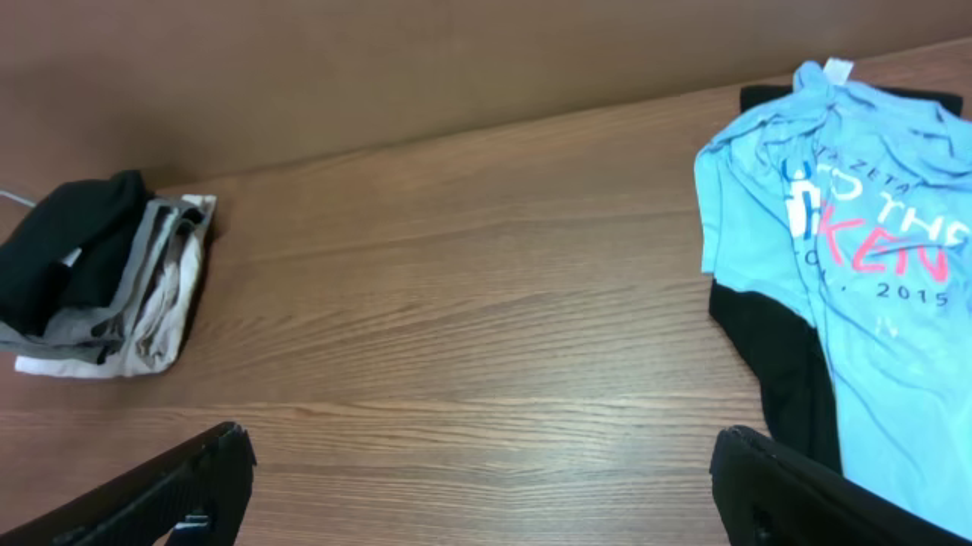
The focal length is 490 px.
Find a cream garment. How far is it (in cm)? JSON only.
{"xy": [146, 355], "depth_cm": 68.4}
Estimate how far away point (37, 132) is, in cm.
71.7
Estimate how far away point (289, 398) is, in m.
0.629
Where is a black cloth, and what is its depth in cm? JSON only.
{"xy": [85, 219], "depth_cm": 65.1}
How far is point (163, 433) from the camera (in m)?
0.664
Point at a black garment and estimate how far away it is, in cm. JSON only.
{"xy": [775, 338], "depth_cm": 47.1}
